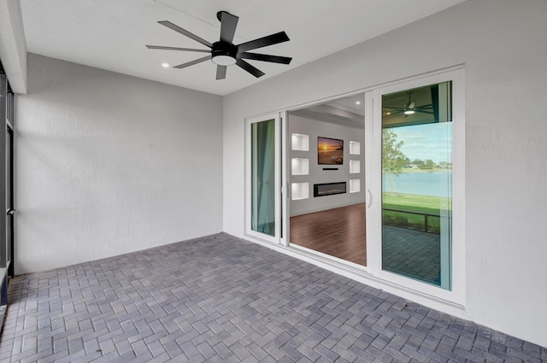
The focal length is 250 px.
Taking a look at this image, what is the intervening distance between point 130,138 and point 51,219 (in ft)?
5.43

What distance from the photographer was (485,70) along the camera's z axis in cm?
231

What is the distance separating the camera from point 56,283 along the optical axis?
3.23 m

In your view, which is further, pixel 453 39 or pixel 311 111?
pixel 311 111

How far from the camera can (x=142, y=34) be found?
3.03 m

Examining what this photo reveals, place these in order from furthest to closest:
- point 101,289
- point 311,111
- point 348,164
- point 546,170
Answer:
point 348,164 → point 311,111 → point 101,289 → point 546,170

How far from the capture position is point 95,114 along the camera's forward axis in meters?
4.02

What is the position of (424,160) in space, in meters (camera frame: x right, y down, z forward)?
(1.66, -0.23, 2.77)

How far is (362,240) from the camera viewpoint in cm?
486

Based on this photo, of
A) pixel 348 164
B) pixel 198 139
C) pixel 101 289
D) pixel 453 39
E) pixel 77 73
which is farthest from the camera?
pixel 348 164

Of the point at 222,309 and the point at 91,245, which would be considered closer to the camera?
the point at 222,309

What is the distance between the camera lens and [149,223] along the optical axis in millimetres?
4621

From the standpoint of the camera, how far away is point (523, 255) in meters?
2.15

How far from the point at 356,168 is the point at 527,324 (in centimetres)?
774

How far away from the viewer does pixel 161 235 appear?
15.6 feet

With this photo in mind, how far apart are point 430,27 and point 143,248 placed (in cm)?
524

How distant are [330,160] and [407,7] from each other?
608 centimetres

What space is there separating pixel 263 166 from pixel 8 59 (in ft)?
11.6

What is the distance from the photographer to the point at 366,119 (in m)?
3.20

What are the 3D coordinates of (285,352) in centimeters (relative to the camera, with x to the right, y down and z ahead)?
(9, 138, 204)

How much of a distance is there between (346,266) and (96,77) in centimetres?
482

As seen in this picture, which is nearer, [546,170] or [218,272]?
[546,170]

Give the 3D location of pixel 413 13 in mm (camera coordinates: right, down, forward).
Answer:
(1445, -1741, 2605)
